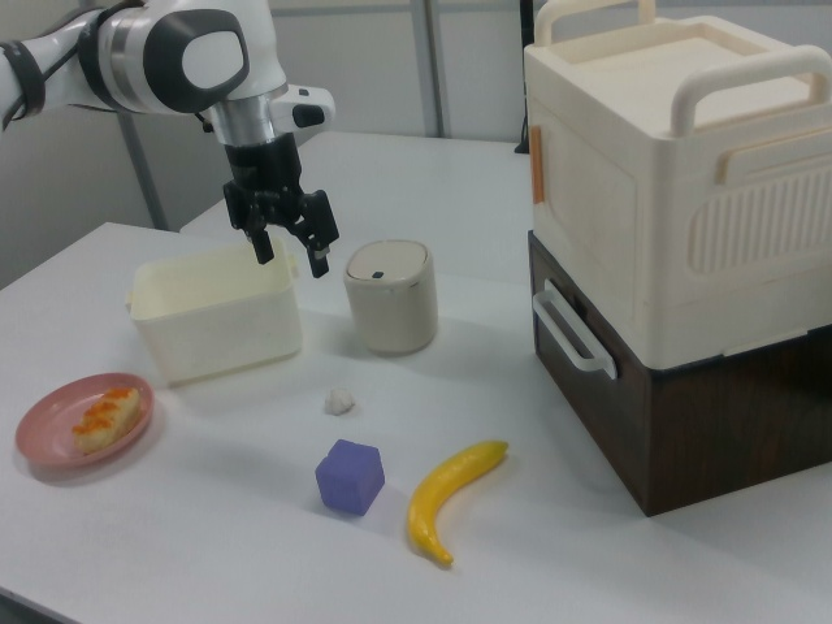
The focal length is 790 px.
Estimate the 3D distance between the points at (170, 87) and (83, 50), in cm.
10.3
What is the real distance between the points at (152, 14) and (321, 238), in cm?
27.7
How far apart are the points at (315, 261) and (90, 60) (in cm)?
30.6
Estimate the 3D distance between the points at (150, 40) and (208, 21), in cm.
5.9
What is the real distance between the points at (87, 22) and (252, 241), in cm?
29.8
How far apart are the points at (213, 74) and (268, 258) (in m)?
0.285
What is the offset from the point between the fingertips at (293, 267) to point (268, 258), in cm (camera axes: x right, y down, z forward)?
-3.4, -1.2, 2.4
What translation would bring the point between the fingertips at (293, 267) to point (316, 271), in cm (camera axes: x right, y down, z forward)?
3.3, 0.7, -3.9
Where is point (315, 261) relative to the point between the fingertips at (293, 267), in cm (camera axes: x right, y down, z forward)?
3.2, -0.3, -4.4
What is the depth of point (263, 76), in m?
0.793
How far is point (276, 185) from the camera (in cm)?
84.9
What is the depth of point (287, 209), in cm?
87.3
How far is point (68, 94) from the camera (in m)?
0.746
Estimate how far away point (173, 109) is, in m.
0.723
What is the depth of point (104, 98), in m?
0.749
